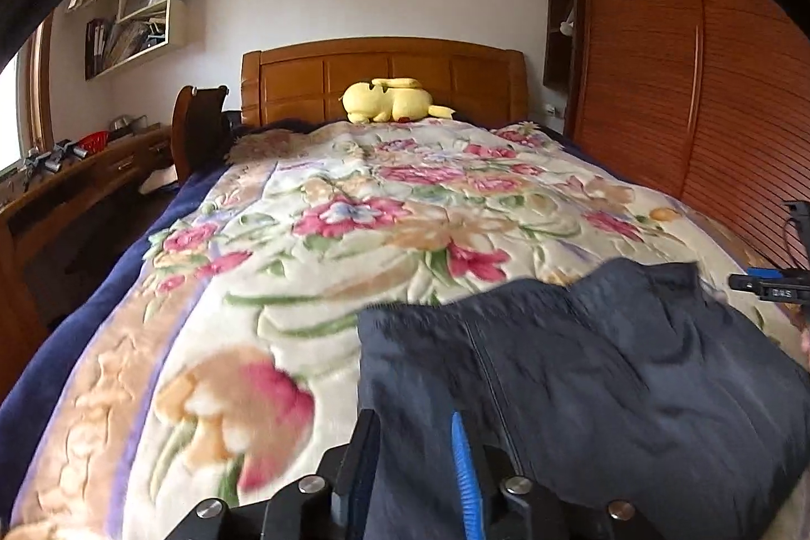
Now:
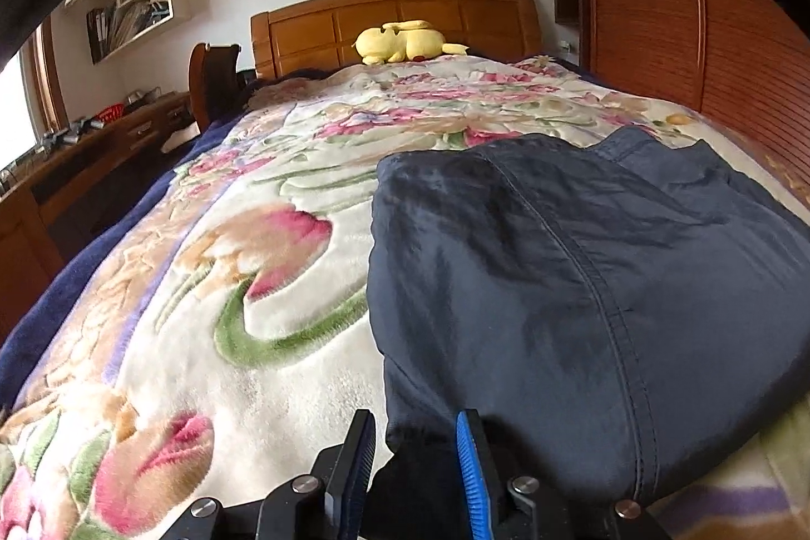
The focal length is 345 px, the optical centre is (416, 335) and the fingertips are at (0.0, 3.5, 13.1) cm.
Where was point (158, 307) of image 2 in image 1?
[147, 465]
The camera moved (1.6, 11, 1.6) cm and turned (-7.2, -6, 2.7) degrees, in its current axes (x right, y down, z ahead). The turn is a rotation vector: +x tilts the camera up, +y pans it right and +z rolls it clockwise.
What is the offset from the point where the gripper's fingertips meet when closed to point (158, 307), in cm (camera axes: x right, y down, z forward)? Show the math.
Same point in image 1: (147, 465)
Lens distortion: too large to triangulate
Depth by eye ≈ 21.6 cm
Right of the camera ≈ -20.5 cm
Down from the camera ≈ -2.2 cm
From the fingertips = (right, down, depth) − fingertips = (-20.5, -2.2, 21.6) − (0.0, 3.5, 13.1) = (-20.5, -5.7, 8.5) cm
Between the fingers? no
